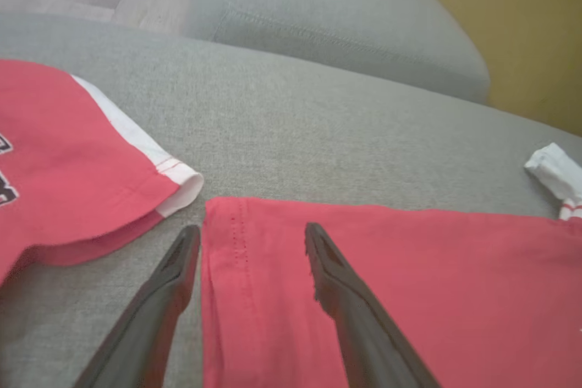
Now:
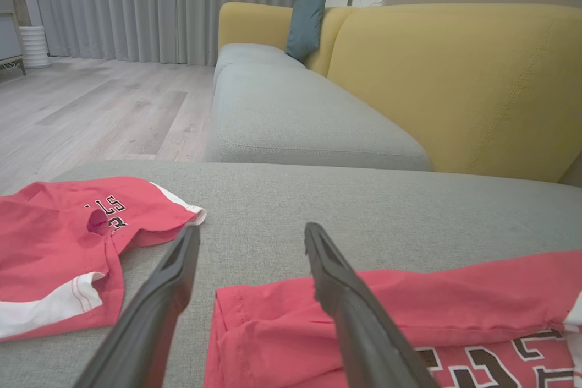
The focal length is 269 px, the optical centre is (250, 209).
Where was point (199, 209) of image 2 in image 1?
[187, 173]
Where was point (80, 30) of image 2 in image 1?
out of view
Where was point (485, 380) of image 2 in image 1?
out of view
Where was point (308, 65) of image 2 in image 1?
out of view
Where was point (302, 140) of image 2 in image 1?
[344, 23]
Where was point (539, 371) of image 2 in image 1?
out of view
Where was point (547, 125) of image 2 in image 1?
out of view
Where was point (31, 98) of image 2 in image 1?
out of view
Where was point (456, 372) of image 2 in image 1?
out of view
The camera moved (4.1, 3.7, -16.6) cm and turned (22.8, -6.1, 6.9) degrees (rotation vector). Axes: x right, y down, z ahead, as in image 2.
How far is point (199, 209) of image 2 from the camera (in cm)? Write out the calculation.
Same point in image 1: (187, 173)
Lens distortion: small
With the camera's turn undone = (187, 173) rotated by (-22.8, 6.1, -6.9) degrees = (218, 288)
Shift in y = 288 - 209 = 79 px
Pixels from centre = 288 - 209 = 79 px
Depth = (focal length * move down - pixels from centre * move ahead) / shift = (269 * 3.7 - 79 * (-16.6)) / 79 = (995.3 - (-1311.4)) / 79 = 2306.7 / 79 = 29.2 cm
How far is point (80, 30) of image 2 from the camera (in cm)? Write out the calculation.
Same point in image 1: out of view, so can't triangulate
Depth ~ 308.8 cm
